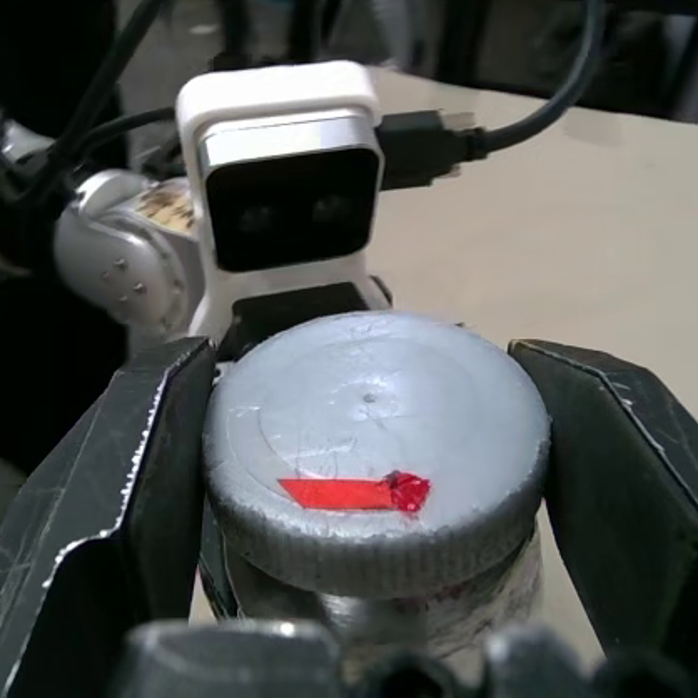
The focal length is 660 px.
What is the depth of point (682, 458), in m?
0.06
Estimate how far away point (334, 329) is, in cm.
10.3
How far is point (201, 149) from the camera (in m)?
0.14
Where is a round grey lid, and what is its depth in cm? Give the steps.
Location: (371, 396)
Edge pixels: (206, 455), (545, 455)
Size in the image = 545 - 206 = 339 px
Real size ≈ 4.2 cm
Distance = focal length · real size / size in the image = 660 · 4.2 / 339 = 8.2 cm
